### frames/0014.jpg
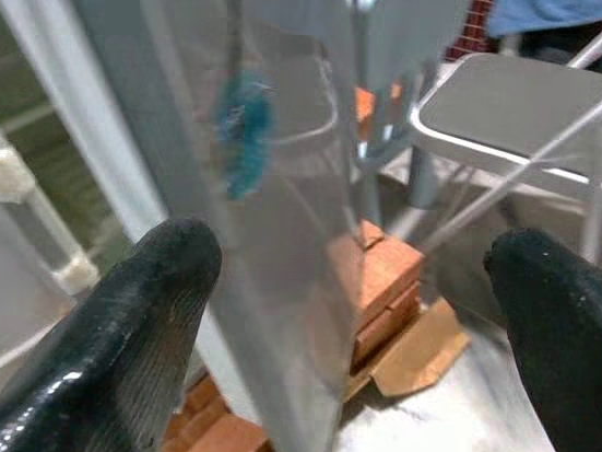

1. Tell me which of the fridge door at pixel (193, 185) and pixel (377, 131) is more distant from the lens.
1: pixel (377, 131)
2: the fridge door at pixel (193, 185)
1: pixel (377, 131)
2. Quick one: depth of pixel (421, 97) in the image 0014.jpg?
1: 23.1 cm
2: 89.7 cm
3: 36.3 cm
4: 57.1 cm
2: 89.7 cm
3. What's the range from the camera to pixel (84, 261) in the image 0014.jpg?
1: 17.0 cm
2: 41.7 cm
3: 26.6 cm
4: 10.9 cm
2: 41.7 cm
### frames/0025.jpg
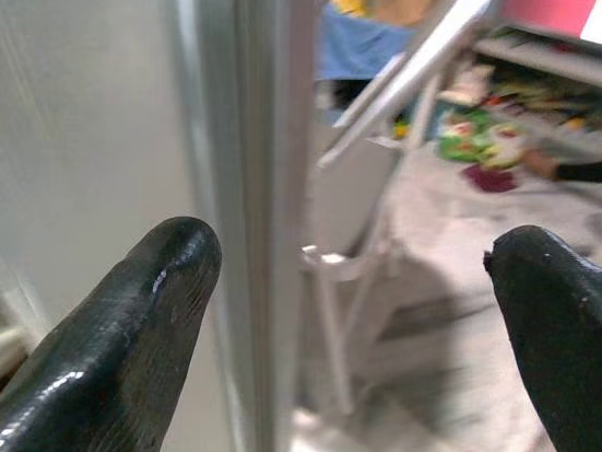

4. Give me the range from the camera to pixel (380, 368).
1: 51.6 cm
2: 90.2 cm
2: 90.2 cm
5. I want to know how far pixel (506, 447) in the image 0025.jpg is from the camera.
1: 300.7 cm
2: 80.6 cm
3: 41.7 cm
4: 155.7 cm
2: 80.6 cm
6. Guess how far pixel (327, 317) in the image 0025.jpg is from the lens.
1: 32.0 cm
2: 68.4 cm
2: 68.4 cm
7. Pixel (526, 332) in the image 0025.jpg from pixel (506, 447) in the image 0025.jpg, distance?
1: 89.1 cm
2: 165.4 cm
1: 89.1 cm
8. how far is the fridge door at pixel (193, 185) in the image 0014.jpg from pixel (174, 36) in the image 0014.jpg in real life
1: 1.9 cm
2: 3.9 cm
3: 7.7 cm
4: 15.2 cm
3: 7.7 cm
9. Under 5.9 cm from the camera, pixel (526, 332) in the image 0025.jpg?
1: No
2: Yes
1: No
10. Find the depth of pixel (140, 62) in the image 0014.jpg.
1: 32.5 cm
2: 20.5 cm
2: 20.5 cm
